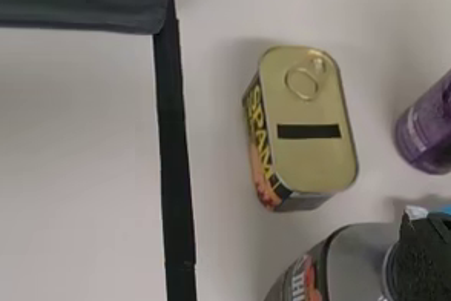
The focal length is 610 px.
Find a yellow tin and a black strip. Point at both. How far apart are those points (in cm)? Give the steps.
Yellow tin: at (302, 149), depth ≈ 37.2 cm
Black strip: at (177, 186), depth ≈ 39.4 cm
Offset in the image plane ≈ 8.3 cm
Depth offset = 39.4 - 37.2 = 2.2 cm
Distance = √(offset in the image plane² + depth offset²) = √(8.3² + 2.2²) = 8.6 cm
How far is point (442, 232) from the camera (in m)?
0.106
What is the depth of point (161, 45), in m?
0.426
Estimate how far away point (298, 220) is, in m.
0.407
